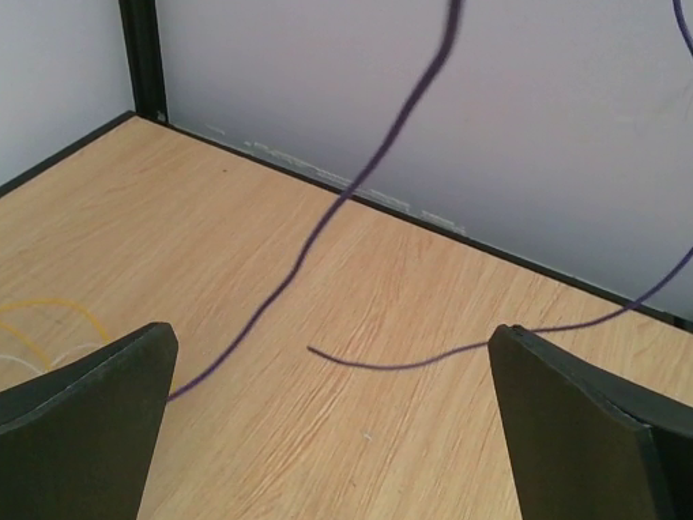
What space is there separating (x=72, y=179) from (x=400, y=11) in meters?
0.357

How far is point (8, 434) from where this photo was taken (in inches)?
2.84

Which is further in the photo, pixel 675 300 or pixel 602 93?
pixel 675 300

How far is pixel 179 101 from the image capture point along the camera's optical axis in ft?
2.231

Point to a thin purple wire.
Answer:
[301,255]

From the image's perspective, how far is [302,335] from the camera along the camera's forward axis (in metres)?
0.423

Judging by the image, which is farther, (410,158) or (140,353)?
(410,158)

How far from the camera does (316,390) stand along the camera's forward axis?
0.389m

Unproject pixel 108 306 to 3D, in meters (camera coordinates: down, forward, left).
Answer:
(0.038, 0.419, 0.191)

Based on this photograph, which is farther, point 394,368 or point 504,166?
point 504,166

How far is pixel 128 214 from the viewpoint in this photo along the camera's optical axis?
0.499m

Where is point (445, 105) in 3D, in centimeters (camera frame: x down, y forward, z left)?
(-15.0, 52.8, -9.7)

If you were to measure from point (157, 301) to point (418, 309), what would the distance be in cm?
21.8

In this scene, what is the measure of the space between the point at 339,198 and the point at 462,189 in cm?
13.6

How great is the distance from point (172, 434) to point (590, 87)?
1.418ft

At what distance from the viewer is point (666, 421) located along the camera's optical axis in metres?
0.078

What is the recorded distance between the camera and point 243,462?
0.343m

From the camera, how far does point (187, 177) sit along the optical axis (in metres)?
0.550
